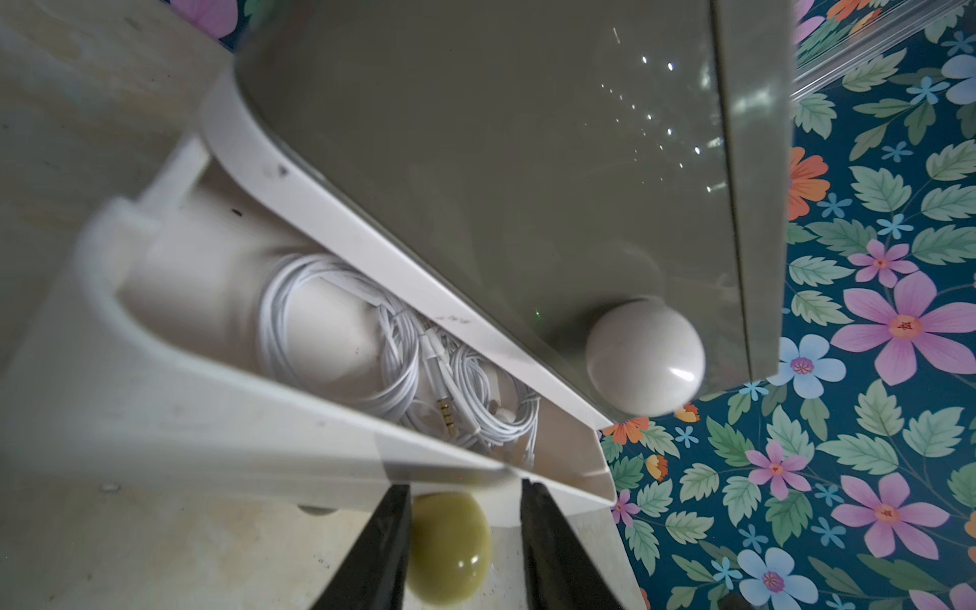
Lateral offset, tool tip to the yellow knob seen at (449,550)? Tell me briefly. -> Roughly 0.2 inches left for the yellow knob seen at (449,550).
